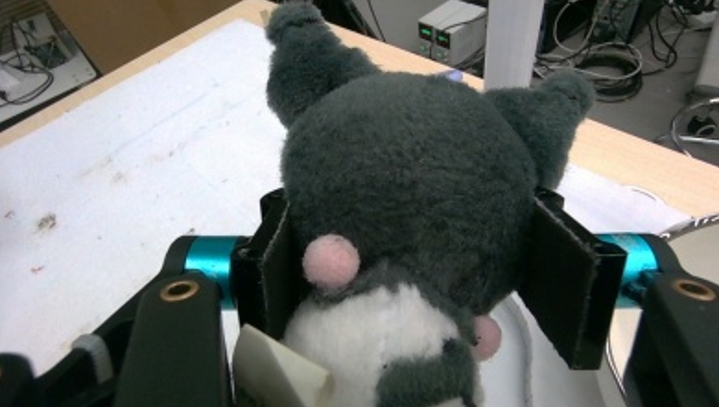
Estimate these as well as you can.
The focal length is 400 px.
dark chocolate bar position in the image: Dark chocolate bar not visible
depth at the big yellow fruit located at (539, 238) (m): Can't see any big yellow fruit
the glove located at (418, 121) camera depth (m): Not in the image
pixel of the grey plush toy: (408, 190)
